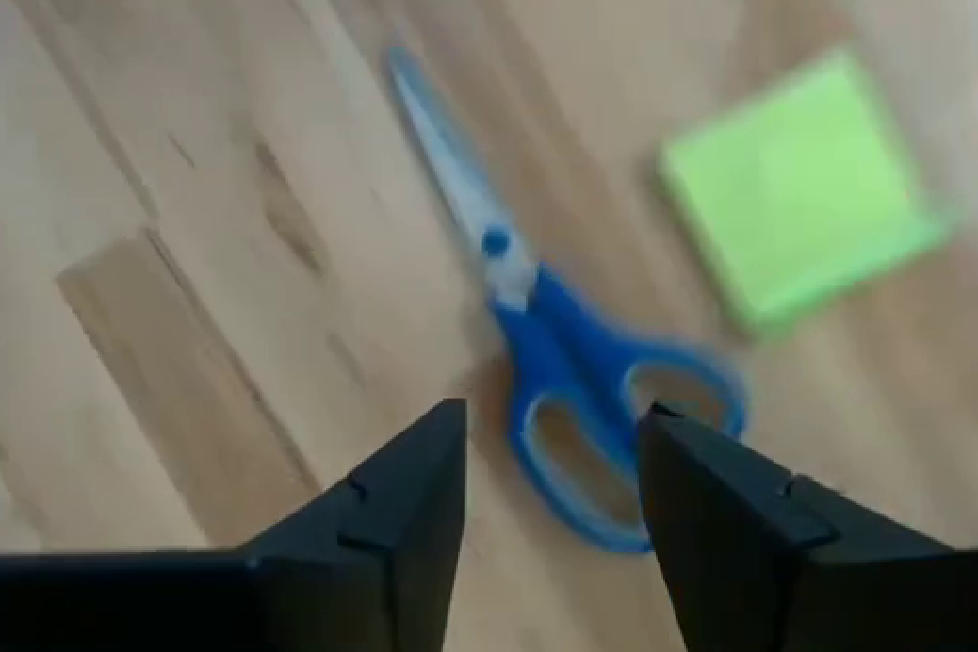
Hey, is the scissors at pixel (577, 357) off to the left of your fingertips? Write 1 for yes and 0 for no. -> 0
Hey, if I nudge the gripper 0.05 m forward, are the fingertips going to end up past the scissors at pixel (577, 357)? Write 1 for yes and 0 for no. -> 0
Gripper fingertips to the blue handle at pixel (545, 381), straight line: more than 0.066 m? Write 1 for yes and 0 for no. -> 1
